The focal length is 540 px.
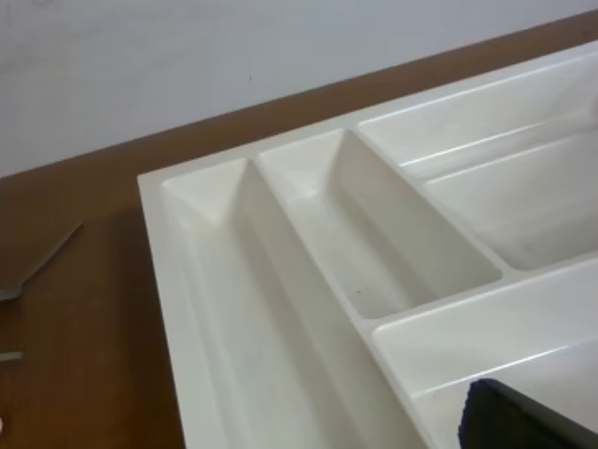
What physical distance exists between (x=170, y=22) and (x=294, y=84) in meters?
0.161

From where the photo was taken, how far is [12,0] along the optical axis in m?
0.485

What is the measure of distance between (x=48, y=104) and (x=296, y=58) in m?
0.282

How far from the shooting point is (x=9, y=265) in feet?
1.398

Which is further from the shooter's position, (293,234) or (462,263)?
(293,234)

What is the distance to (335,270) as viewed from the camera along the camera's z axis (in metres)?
0.376

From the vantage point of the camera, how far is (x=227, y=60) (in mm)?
587

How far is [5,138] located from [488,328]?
0.514m

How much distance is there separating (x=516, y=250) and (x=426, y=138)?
14.6 cm

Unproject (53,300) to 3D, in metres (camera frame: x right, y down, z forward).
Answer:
(-0.185, 0.057, 0.380)

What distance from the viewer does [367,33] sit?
0.626 m

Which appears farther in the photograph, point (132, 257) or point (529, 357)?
point (132, 257)

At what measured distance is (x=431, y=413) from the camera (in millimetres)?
282

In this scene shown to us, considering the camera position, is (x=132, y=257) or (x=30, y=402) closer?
(x=30, y=402)

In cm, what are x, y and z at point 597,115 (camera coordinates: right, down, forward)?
(25.9, -9.6, 51.2)

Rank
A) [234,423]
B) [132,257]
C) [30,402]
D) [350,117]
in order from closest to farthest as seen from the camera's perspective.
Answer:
[234,423], [30,402], [132,257], [350,117]

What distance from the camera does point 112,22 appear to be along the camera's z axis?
0.526 meters

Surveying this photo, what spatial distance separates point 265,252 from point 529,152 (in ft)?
0.633

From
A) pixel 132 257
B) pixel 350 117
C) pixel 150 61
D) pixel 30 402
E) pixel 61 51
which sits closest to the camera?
pixel 30 402

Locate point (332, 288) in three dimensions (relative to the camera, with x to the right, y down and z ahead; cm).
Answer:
(1.6, 3.3, 28.2)

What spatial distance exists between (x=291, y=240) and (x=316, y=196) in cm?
12.4

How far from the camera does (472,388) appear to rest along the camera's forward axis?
0.331 feet

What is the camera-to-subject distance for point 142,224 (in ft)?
1.475
